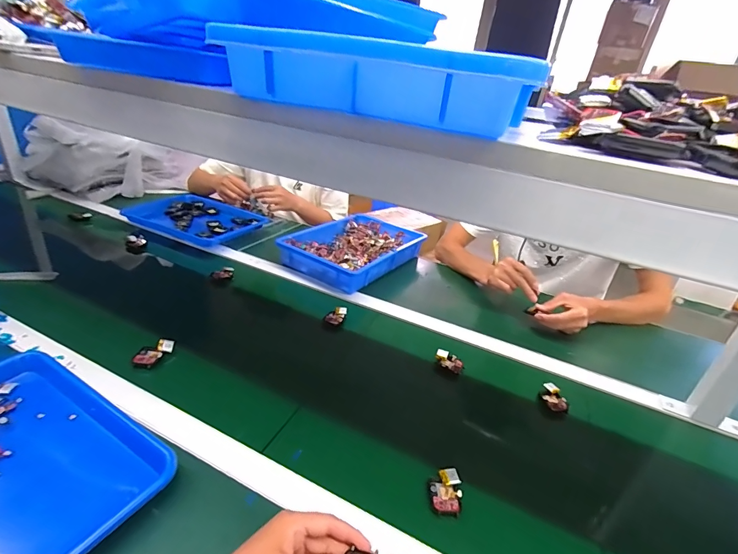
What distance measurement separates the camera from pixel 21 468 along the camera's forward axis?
43.1cm

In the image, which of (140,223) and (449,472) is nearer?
(449,472)

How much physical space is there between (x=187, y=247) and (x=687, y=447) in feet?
3.730

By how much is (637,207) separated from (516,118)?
9.2cm

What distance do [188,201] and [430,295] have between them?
74.7 cm

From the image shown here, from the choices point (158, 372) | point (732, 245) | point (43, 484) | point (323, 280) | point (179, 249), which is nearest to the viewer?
point (732, 245)

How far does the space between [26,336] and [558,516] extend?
1.138 meters

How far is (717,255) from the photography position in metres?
0.213

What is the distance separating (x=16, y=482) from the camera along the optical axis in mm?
419

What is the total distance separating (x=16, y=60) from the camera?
1.261 feet

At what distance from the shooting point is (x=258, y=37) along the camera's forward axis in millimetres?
238

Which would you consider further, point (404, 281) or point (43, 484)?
point (404, 281)

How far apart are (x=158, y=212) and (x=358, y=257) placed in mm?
656

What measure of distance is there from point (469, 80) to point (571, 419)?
3.090ft

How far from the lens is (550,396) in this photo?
62.6 cm

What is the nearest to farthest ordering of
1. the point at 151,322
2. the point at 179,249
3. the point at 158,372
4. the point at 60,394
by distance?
1. the point at 60,394
2. the point at 158,372
3. the point at 179,249
4. the point at 151,322

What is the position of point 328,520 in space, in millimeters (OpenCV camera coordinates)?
(-38, 229, 360)

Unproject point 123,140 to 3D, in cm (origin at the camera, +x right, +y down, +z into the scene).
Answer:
(-71.2, -39.5, 110.8)

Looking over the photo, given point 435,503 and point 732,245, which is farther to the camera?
point 435,503

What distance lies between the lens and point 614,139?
0.231 meters

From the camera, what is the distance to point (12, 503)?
0.402 m

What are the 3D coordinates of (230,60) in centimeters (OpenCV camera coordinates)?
(-9.5, -14.9, 26.3)

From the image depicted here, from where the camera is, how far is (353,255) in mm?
930
